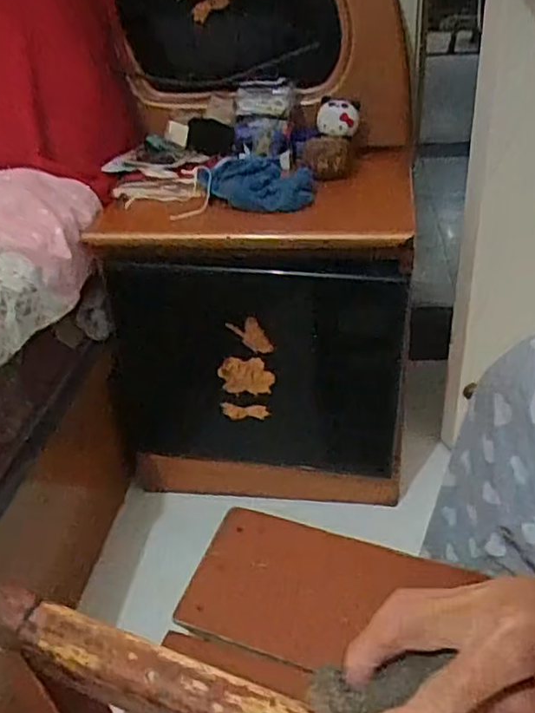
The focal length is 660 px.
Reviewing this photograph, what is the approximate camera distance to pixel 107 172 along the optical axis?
979mm

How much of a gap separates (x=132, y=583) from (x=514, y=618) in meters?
0.962

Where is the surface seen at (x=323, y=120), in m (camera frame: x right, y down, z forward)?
(0.085, -0.355, 1.003)

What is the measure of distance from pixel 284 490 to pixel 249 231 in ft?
1.439

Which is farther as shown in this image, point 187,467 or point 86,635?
point 187,467

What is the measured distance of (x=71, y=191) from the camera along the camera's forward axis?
890 millimetres

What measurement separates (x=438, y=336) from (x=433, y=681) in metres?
1.215

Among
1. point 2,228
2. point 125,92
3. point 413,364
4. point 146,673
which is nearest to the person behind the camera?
point 146,673

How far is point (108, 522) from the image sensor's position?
3.568ft

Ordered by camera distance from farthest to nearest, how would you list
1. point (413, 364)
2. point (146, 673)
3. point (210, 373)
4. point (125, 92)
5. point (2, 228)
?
point (413, 364), point (125, 92), point (210, 373), point (2, 228), point (146, 673)

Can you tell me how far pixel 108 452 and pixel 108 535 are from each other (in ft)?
0.510

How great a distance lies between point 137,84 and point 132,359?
0.436m

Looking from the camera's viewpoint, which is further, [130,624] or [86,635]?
[130,624]

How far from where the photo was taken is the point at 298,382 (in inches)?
37.03

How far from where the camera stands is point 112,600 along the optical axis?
110.6cm

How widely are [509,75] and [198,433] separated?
0.647 m

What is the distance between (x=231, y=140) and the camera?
40.72 inches

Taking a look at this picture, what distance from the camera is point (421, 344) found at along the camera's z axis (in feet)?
4.674

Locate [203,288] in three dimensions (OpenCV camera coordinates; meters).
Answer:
(-0.086, -0.090, 0.885)

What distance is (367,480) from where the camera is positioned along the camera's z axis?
3.360ft

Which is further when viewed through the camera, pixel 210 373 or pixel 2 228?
pixel 210 373

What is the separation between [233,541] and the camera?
0.670 metres

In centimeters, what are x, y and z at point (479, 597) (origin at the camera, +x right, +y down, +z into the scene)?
(8.9, 10.1, 27.1)
